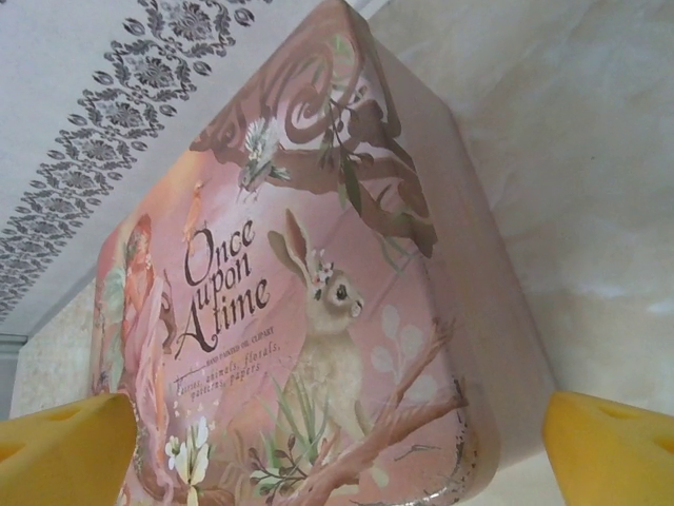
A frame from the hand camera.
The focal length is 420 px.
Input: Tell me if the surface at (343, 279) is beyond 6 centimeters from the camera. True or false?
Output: True.
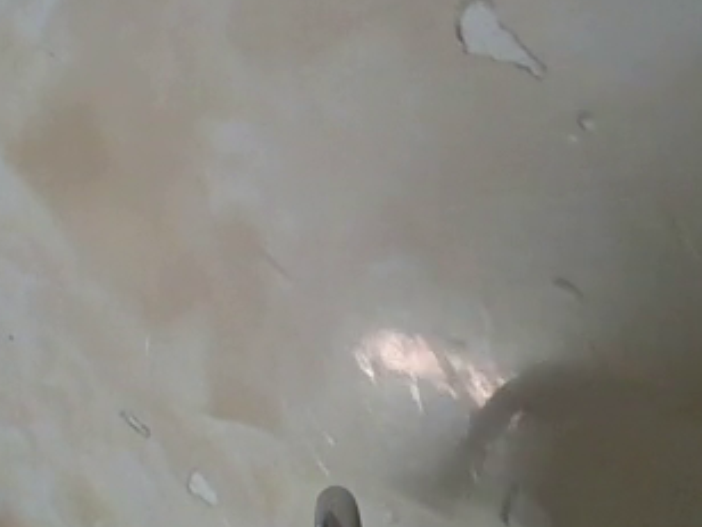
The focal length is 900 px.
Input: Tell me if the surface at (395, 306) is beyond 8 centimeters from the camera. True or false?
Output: True.
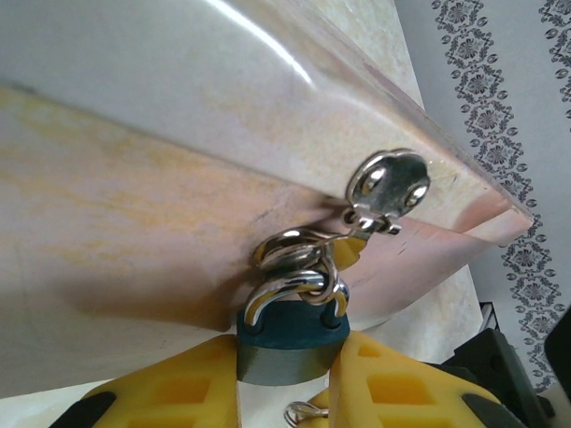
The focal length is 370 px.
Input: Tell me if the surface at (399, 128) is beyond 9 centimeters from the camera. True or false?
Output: False.
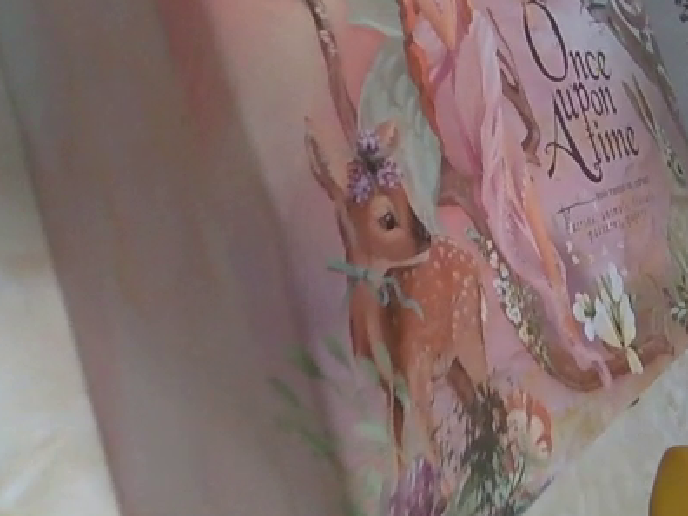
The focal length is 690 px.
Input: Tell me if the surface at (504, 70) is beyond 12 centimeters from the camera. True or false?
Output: True.
